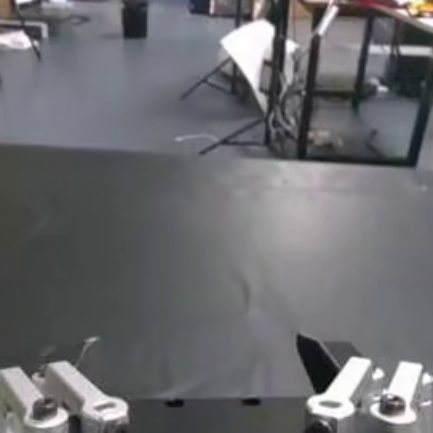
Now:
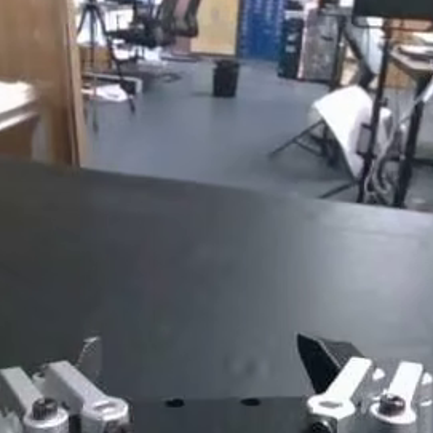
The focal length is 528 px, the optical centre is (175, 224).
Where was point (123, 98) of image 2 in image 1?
[28, 45]
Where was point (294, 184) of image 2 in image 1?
[206, 125]
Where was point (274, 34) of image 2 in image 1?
out of view
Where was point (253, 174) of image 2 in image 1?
[165, 118]
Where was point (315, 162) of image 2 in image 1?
[226, 100]
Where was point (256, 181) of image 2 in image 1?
[168, 125]
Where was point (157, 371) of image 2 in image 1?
out of view
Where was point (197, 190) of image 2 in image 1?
[47, 156]
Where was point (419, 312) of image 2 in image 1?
[245, 270]
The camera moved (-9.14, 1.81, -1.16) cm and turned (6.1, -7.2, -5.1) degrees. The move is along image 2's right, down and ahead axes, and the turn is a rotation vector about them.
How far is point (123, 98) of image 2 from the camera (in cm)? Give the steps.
In image 1: (28, 45)
Lens distortion: small
Corrected for the turn = (28, 45) rotated by (-6.1, 7.2, 5.1) degrees = (114, 101)
Parallax in x = 114 - 123 = -9 px, too small to triangulate
Estimated depth ≈ 488.8 cm
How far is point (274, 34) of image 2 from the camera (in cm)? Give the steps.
In image 1: out of view, so can't triangulate
Estimated depth ≈ 714.5 cm
